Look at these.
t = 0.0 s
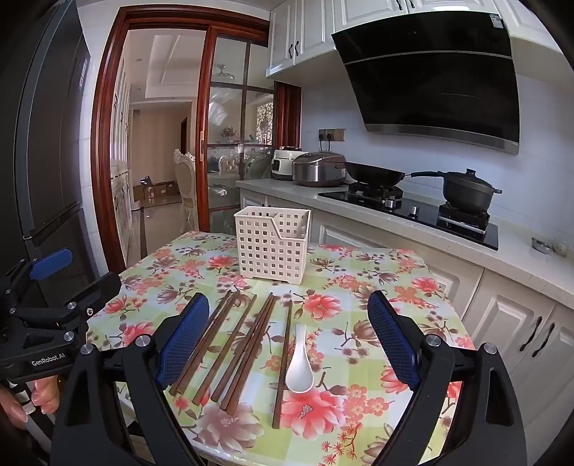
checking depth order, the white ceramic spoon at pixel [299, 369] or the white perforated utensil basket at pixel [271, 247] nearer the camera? The white ceramic spoon.
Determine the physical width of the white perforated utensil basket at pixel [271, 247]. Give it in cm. About 15.0 centimeters.
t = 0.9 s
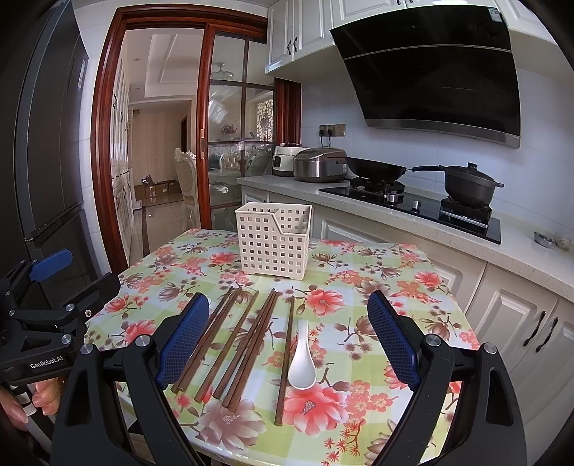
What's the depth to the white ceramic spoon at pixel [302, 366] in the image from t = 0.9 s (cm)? About 25.7 centimeters.
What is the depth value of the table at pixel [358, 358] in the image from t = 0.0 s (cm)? About 28.4 centimeters.
